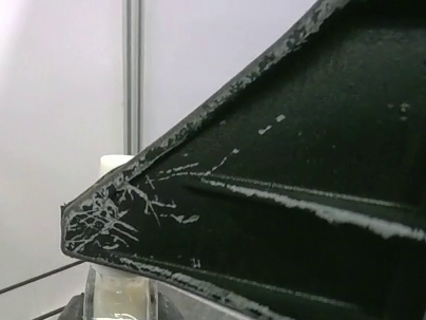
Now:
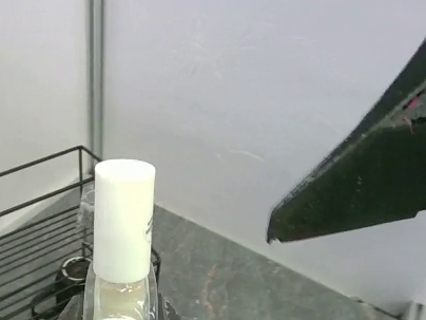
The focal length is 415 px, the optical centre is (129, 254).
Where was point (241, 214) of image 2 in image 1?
hidden
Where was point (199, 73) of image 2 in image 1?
hidden
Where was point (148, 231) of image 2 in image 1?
moved
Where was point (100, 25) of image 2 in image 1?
[136, 135]
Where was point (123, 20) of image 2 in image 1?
[158, 129]
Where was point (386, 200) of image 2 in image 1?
moved
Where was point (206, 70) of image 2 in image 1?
hidden
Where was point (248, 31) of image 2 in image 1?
hidden
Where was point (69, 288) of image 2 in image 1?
out of view
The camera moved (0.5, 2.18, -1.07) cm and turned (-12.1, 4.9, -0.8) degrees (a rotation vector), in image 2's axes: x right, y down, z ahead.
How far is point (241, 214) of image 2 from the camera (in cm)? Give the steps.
Same point in image 1: hidden, so can't triangulate
Depth ~ 86.3 cm
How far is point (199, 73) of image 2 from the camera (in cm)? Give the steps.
Same point in image 1: hidden, so can't triangulate
Depth ~ 74.7 cm
